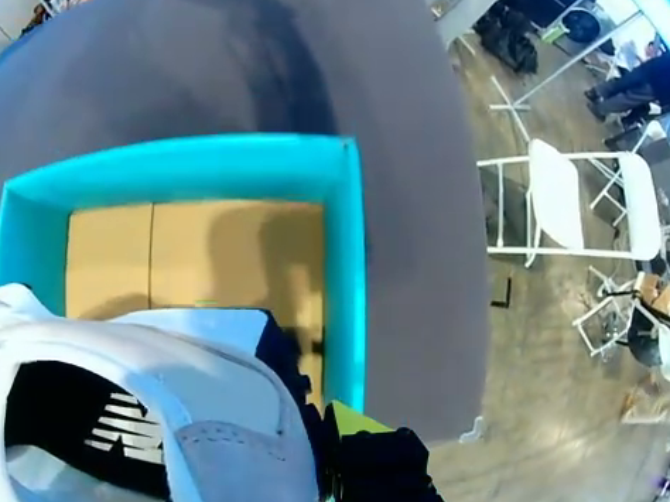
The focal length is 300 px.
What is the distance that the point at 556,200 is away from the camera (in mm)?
887

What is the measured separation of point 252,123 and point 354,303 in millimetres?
283

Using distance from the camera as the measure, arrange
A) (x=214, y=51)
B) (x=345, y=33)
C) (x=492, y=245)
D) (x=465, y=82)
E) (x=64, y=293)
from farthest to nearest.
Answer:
(x=465, y=82), (x=492, y=245), (x=345, y=33), (x=214, y=51), (x=64, y=293)

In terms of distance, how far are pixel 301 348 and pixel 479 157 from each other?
1.409 meters

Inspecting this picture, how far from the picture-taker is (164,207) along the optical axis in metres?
0.324

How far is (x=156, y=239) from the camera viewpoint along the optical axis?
1.038ft

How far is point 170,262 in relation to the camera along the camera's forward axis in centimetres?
31.6

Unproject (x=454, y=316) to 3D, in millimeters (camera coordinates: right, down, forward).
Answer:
(163, 83, 374)

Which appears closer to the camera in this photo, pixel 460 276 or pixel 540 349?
pixel 460 276

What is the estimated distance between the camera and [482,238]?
1.307 feet

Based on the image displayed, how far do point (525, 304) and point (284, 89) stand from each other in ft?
4.823

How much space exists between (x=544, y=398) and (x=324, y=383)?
5.636ft

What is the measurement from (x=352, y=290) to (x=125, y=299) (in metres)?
0.283

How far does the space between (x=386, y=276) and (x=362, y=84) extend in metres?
0.285

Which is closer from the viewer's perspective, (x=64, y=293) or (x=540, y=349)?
(x=64, y=293)

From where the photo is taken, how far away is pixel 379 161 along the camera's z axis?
0.384 metres

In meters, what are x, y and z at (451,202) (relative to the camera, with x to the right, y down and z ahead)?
(0.164, -0.070, 0.395)

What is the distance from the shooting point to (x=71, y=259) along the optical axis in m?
0.288

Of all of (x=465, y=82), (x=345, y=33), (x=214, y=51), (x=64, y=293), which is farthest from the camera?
(x=465, y=82)

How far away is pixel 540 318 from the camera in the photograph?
1.311m

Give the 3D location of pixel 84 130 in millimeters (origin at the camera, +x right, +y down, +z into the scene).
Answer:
(-381, -208, 318)

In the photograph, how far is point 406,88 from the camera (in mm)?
414

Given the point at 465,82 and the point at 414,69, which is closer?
the point at 414,69
